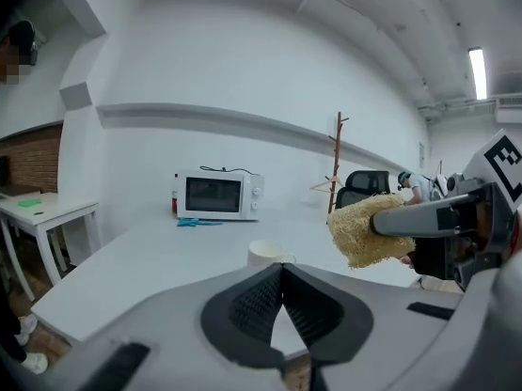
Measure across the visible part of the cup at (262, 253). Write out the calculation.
Real size: about 8.6 cm
Edge pixels: (247, 253), (288, 253)
Apparent size = 288 - 247 = 41 px
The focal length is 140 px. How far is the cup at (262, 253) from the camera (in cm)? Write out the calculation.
Depth = focal length * real size / apparent size = 140 * 8.6 / 41 = 29.4 cm
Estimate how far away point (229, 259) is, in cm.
37.5
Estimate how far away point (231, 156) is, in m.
1.087
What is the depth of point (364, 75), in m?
1.361
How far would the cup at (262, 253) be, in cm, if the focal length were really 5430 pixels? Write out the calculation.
Depth = focal length * real size / apparent size = 5430 * 8.6 / 41 = 1139.0 cm
